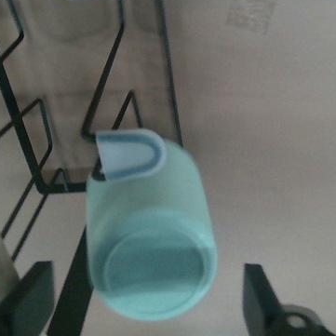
Centering the tool tip on the holder @ column 16, row 118 calls for a sideways translation of 11.6 cm left.
The separation between the fingertips and the green cup @ column 150, row 240 measures 2.0 cm.
Going by the hand-eye camera, the hand must shift toward the holder @ column 16, row 118 up.
